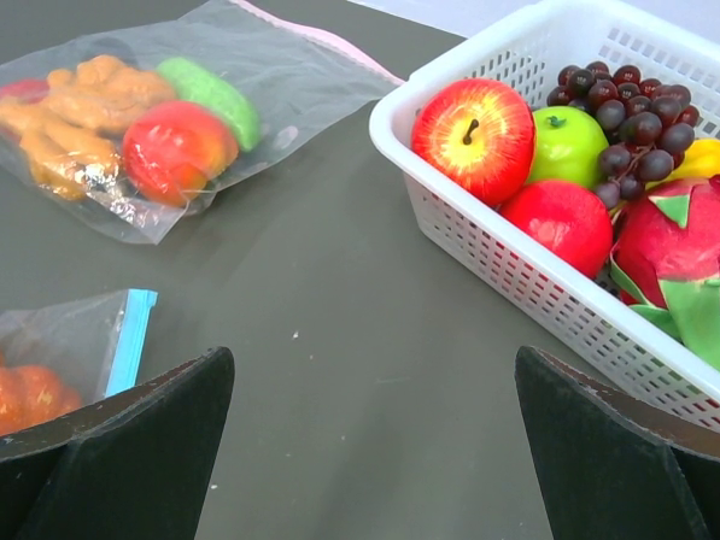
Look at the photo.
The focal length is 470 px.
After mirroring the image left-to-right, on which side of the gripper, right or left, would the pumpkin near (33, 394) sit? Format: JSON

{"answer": "right"}

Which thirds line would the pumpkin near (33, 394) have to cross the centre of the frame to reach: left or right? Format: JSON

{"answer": "right"}

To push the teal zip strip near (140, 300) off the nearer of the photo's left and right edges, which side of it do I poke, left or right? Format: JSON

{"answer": "right"}

